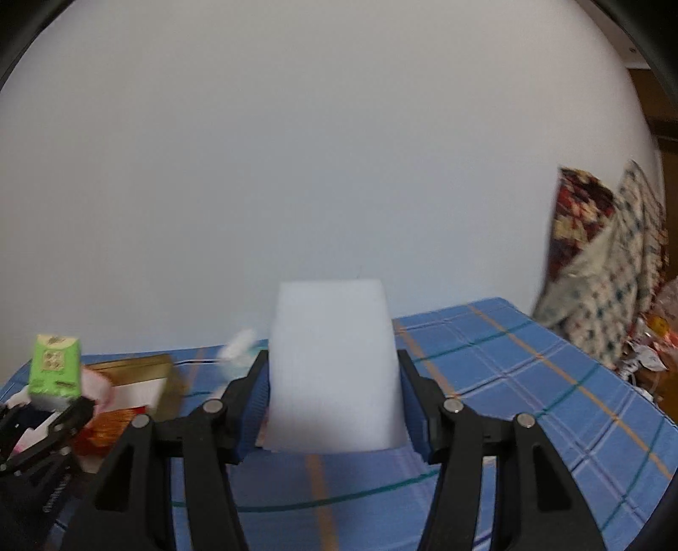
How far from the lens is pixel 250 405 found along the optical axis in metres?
0.080

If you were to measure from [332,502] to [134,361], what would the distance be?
31.2cm

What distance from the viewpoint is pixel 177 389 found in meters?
0.241

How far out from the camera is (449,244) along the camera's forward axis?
0.412 metres

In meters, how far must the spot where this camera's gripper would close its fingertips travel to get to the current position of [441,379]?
0.212

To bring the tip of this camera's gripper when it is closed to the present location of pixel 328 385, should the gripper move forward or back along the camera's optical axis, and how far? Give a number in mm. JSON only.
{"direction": "back", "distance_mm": 26}

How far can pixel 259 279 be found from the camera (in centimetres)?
37.8

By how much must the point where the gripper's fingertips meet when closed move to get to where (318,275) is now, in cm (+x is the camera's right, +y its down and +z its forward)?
(-2.2, -5.6, 26.2)

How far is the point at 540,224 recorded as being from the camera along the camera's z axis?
0.441 m

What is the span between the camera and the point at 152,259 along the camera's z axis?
33.9 centimetres

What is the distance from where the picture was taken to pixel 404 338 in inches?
14.70

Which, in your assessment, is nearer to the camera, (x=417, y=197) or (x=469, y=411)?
(x=469, y=411)

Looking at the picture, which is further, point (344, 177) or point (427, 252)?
point (427, 252)

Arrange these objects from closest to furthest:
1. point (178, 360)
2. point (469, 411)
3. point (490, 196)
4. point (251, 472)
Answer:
point (469, 411), point (251, 472), point (178, 360), point (490, 196)

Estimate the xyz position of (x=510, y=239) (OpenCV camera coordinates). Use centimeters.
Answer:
(36.6, -10.2, 43.5)

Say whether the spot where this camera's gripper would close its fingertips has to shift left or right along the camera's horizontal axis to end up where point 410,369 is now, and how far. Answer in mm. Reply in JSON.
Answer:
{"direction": "right", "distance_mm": 31}

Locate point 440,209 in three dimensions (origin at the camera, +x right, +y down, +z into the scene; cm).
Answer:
(17.9, -13.1, 38.8)

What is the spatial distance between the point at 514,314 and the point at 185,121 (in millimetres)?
639

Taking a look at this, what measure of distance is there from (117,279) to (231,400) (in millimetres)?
425

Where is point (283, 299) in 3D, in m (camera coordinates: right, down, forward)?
(-0.025, 0.006, 0.131)

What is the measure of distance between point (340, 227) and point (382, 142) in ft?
0.481

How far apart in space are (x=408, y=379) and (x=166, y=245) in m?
0.388

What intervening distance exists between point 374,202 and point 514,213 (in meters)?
0.313

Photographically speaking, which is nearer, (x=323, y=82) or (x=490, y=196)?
(x=323, y=82)

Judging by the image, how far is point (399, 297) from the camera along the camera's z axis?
1.399 feet

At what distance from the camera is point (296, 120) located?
0.311 metres

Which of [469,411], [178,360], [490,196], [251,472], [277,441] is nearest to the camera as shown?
[469,411]
